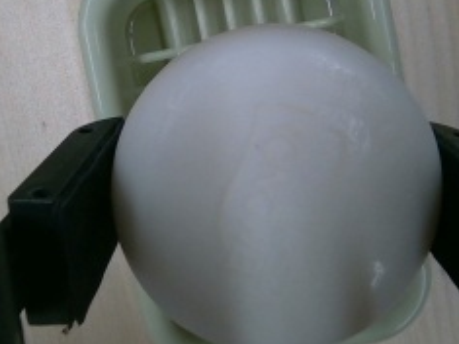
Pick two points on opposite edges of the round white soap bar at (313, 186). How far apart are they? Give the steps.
Real size ≈ 6.1 cm
Endpoints: (114, 186), (438, 186)
Size in pixels = 438 - 114 = 324 px
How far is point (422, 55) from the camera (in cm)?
14.6
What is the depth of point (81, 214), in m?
0.071
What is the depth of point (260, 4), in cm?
13.2
